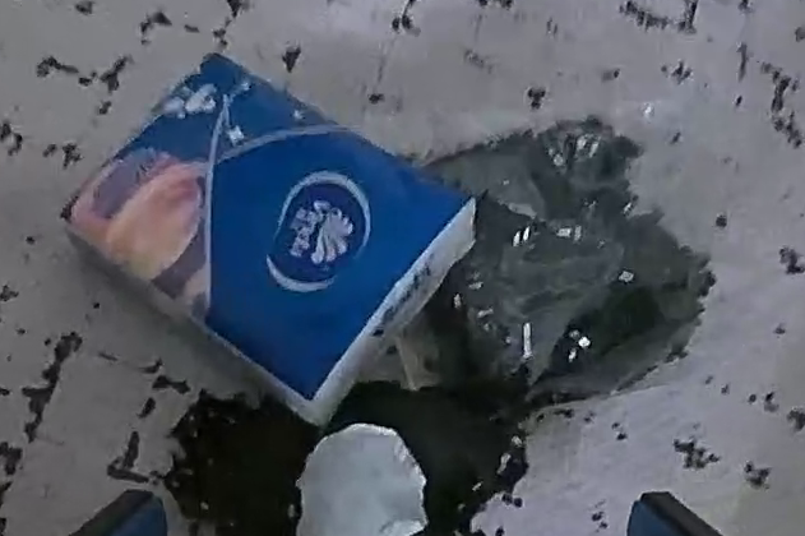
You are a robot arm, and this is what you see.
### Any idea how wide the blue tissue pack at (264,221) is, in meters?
The blue tissue pack at (264,221): about 0.047 m.

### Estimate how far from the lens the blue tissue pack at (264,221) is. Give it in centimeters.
17.9 cm, roughly.

